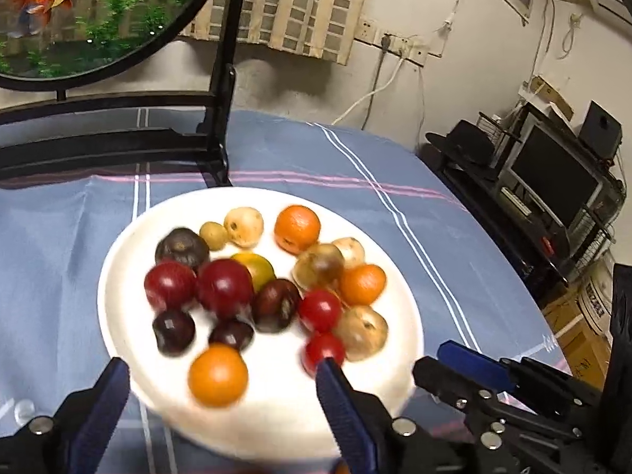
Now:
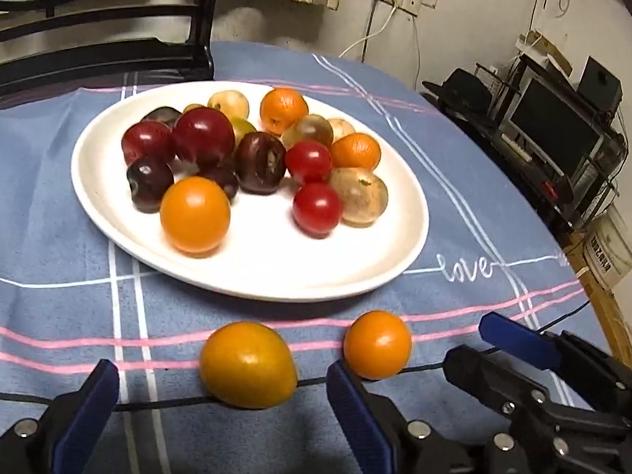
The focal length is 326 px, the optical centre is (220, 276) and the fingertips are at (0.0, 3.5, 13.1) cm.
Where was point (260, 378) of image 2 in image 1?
out of view
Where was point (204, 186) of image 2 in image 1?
[227, 357]
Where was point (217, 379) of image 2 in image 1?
out of view
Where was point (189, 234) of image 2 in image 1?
[213, 398]
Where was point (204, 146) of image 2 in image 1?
[226, 306]
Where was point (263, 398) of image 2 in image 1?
out of view
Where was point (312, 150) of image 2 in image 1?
[323, 301]
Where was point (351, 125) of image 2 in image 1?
[361, 244]
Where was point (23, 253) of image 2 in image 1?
[56, 393]
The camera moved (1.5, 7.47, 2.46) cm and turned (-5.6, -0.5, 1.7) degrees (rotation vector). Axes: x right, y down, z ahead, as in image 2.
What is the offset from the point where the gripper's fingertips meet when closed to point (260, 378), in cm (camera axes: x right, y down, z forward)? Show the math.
Match in image 1: out of view, so can't triangulate
Depth by eye ≈ 12.0 cm
Right of the camera = (x - centre x) × depth / focal length = (260 - 220) × 12.0 / 326 = 1.5 cm
Down from the camera = (y - centre y) × depth / focal length = (378 - 276) × 12.0 / 326 = 3.8 cm
Offset = (right, down, depth) - fingertips = (1.5, 3.8, 12.0) - (0.0, 3.5, 13.1) = (1.5, 0.3, -1.1) cm
Between the fingers? yes
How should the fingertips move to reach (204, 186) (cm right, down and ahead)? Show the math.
Match in image 1: (227, 357)
Lens distortion: small
Corrected for the turn = (227, 357) rotated by (5.6, 0.5, -1.7) degrees = (232, 324)
Disparity in y = 324 - 186 = 138 px
Pixels from centre = 324 - 276 = 48 px
Depth = (focal length × move down - pixels from centre × move ahead) / disparity = (326 × 7.47 - 48 × 2.46) / 138 = (2435.22 - 118.08) / 138 = 2317.14 / 138 = 16.8 cm
Right of the camera = (x - centre x) × depth / focal length = (204 - 220) × 16.8 / 326 = -0.8 cm
Down from the camera = (y - centre y) × depth / focal length = (186 - 276) × 16.8 / 326 = -4.6 cm
Offset = (right, down, depth) - fingertips = (-0.8, -4.6, 16.8) - (0.0, 3.5, 13.1) = (-0.8, -8.1, 3.7) cm
Between the fingers? no
